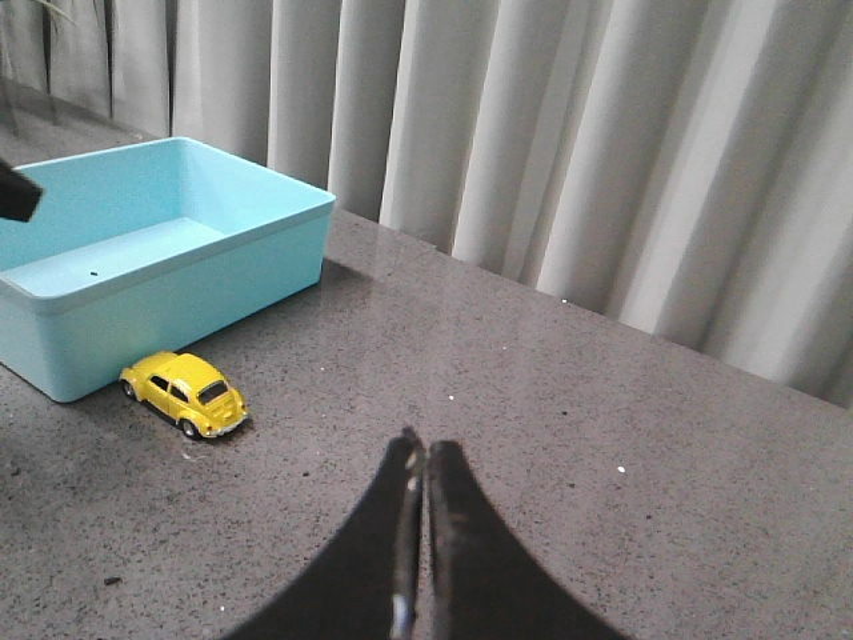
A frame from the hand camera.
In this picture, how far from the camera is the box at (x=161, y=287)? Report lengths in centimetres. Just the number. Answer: 52.5
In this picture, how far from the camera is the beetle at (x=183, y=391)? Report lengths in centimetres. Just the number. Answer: 48.9
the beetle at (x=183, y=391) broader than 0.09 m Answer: No.
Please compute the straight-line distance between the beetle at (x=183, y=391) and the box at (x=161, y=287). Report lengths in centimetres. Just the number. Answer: 9.2
